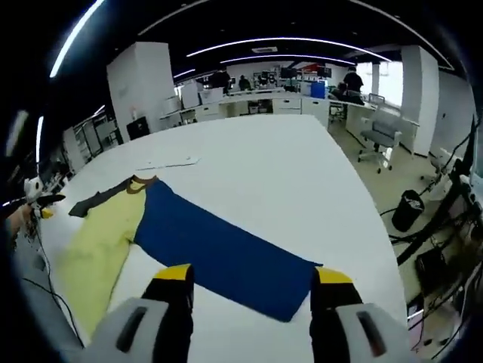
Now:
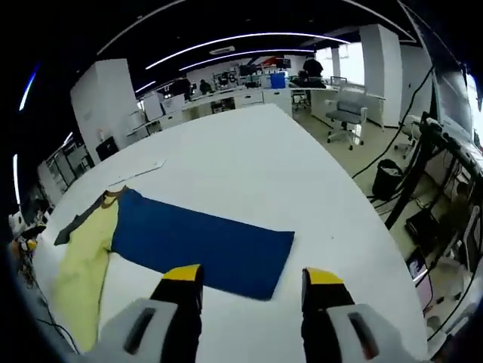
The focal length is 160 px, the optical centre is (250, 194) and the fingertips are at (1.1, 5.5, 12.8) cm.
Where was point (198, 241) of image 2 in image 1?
[220, 252]
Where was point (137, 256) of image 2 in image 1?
[159, 254]
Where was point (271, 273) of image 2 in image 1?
[290, 298]
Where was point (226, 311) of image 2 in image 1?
[237, 323]
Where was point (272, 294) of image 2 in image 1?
[292, 317]
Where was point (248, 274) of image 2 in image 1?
[265, 293]
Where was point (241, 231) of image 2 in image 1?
[264, 250]
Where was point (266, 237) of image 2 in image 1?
[289, 261]
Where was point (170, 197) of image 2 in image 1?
[200, 199]
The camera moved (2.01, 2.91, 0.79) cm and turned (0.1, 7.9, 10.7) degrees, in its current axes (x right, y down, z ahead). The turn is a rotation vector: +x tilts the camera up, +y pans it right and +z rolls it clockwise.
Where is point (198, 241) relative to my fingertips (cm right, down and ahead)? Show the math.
In image 1: (220, 252)
Lens distortion: small
With the camera's turn undone = (220, 252) rotated by (-0.1, -7.9, -10.7) degrees = (208, 261)
Shift in y = 261 − 241 = 20 px
Pixels from centre = 261 − 194 = 67 px
Depth = (focal length × move down − pixels from centre × move ahead) / shift = (160 × 2.91 − 67 × 0.79) / 20 = (465.6 − 52.93) / 20 = 412.67 / 20 = 20.6 cm
Right of the camera ≈ -7.1 cm
Down from the camera ≈ 6.6 cm
Offset = (right, down, depth) − fingertips = (-7.1, 6.6, 20.6) − (1.1, 5.5, 12.8) = (-8.2, 1.1, 7.8) cm
Is that point where the fingertips would close? no
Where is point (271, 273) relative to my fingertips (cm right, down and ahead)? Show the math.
In image 1: (290, 298)
Lens distortion: too large to triangulate
Depth by eye ≈ 16.0 cm
Right of the camera ≈ 2.4 cm
Down from the camera ≈ 8.8 cm
Offset = (right, down, depth) − fingertips = (2.4, 8.8, 16.0) − (1.1, 5.5, 12.8) = (1.3, 3.3, 3.2) cm
Is that point where the fingertips would close? no
